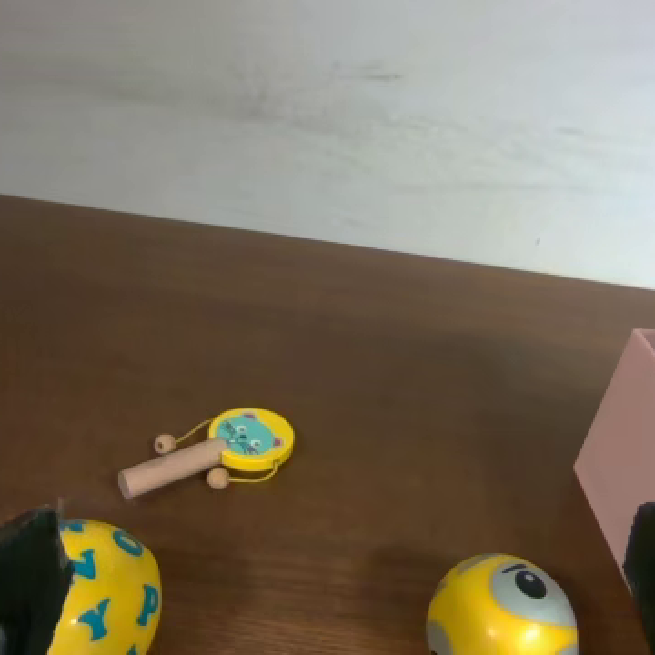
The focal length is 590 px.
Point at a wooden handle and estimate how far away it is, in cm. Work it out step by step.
Position in the image: (159, 472)
Edge pixels: (121, 486), (224, 448)
Apparent size = sqrt((224 - 121)^2 + (486 - 448)^2) = 110 px
Actual size ≈ 5.6 cm
Distance from the camera = focal length * actual size / apparent size = 590 * 5.6 / 110 = 30.0 cm
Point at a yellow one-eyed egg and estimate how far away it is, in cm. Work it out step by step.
Position in the image: (499, 610)
Edge pixels: (430, 604), (570, 604)
Apparent size = 570 - 430 = 140 px
Actual size ≈ 5.3 cm
Distance from the camera = focal length * actual size / apparent size = 590 * 5.3 / 140 = 22.3 cm
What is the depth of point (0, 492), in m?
0.301
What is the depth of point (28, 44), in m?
0.556
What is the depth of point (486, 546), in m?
0.309
